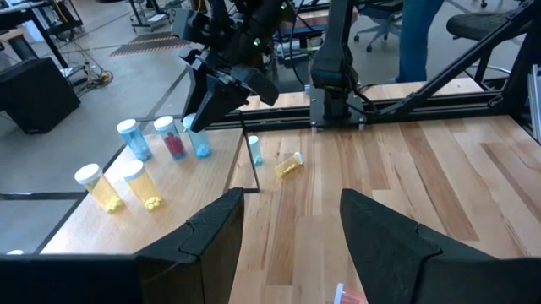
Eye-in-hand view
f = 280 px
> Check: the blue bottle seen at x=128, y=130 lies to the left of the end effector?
Yes.
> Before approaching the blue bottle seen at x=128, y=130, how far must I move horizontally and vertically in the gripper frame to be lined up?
You'd move 210 millimetres to the left and 42 millimetres down.
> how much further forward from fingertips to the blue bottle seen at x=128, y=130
The blue bottle seen at x=128, y=130 is 269 millimetres ahead.
